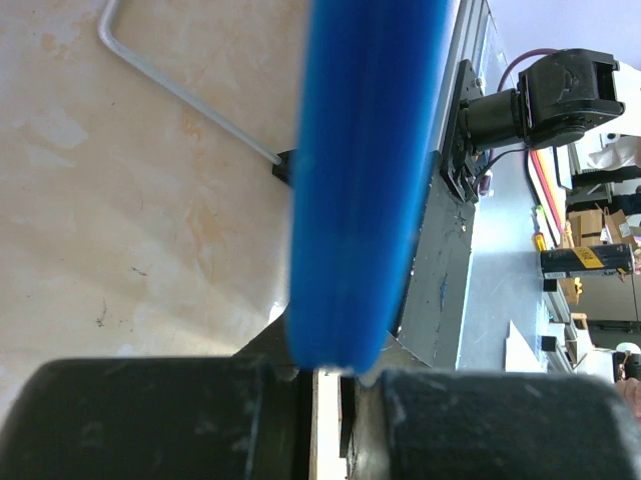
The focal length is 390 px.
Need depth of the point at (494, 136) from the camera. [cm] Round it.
44
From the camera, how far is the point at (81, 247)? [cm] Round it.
14
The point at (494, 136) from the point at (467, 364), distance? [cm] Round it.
26
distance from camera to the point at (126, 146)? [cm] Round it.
16
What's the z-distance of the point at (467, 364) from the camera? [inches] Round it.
17
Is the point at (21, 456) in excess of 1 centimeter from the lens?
Yes.
